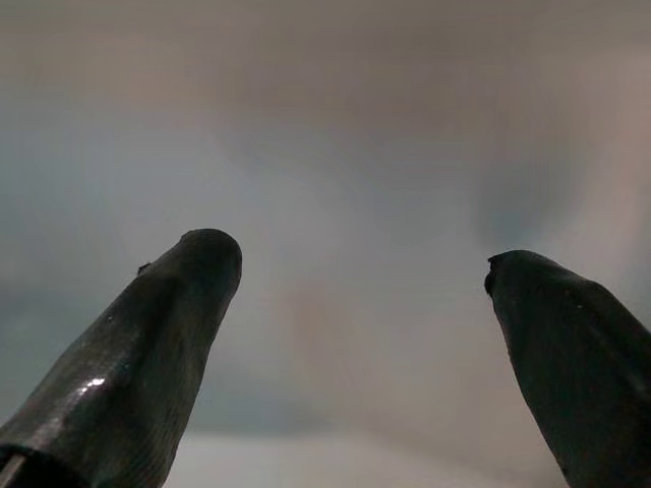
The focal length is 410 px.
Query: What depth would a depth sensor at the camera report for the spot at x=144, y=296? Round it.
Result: About 0.07 m.
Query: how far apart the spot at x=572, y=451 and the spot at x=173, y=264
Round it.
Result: About 0.08 m.
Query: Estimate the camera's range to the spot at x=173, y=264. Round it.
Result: About 0.08 m.
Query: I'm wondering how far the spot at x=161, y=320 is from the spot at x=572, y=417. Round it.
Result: About 0.07 m.
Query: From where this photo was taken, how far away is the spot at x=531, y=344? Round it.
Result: About 0.08 m.
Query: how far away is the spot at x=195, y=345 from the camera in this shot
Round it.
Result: About 0.07 m.
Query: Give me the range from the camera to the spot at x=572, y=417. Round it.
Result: About 0.07 m.
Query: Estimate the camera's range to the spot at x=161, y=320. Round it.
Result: About 0.06 m.
